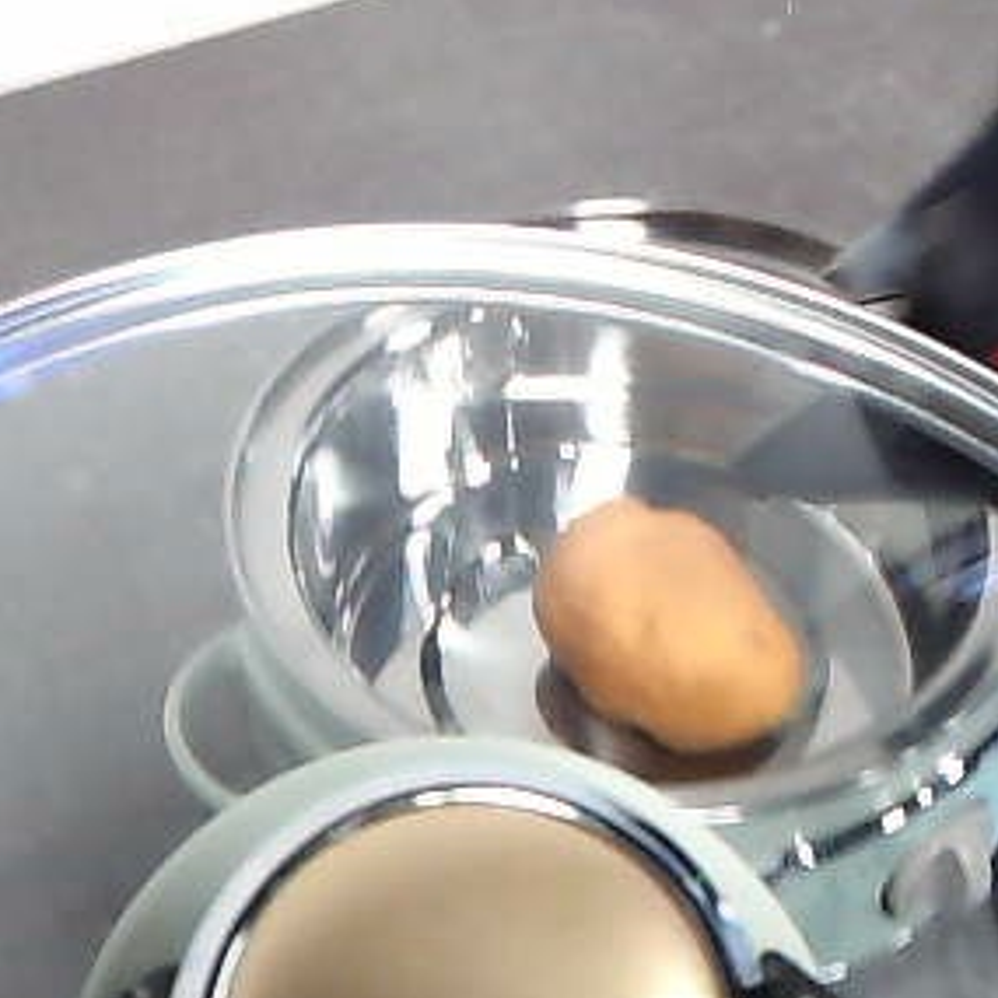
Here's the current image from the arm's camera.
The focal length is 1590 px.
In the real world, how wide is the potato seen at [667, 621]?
8.4 cm

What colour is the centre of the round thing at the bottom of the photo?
It is a beige-gold colour.

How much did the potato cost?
Can't tell from the photo.

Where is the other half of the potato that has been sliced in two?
The potato hasn't been sliced in two; it looks whole.

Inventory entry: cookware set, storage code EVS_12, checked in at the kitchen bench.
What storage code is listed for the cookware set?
EVS_12

